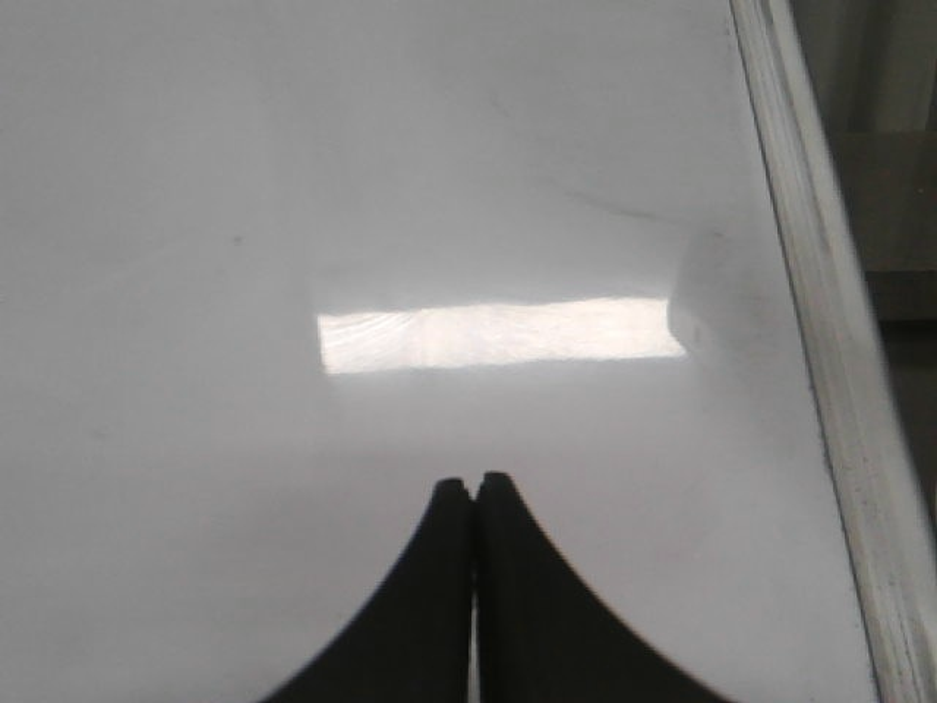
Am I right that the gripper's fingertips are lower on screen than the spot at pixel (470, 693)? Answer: No.
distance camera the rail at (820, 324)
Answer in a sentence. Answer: The distance between the camera and the rail at (820, 324) comes out to 20.7 cm.
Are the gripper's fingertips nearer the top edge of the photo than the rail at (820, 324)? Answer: No.
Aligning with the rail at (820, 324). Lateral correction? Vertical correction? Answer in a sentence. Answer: In the plane at right angles to the fingers, the tool must move to align with the rail at (820, 324) by 10.0 cm right and 0.1 cm up.
